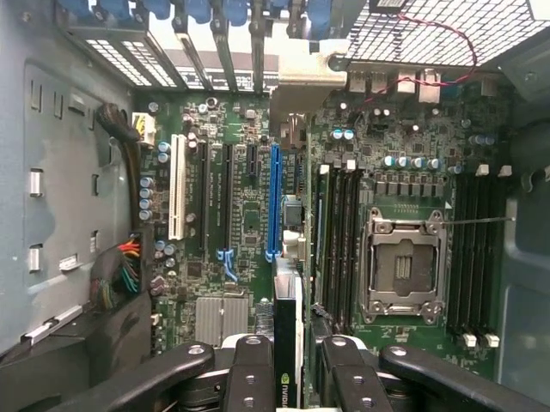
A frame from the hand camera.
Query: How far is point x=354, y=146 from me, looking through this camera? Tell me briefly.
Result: Close to 29.2 cm.
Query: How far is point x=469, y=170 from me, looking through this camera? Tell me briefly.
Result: Close to 29.4 cm.
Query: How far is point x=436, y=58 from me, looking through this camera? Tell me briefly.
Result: Close to 24.4 cm.
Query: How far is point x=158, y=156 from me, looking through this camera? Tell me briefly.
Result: Close to 28.0 cm.
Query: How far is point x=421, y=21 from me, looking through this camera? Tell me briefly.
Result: Close to 17.9 cm.
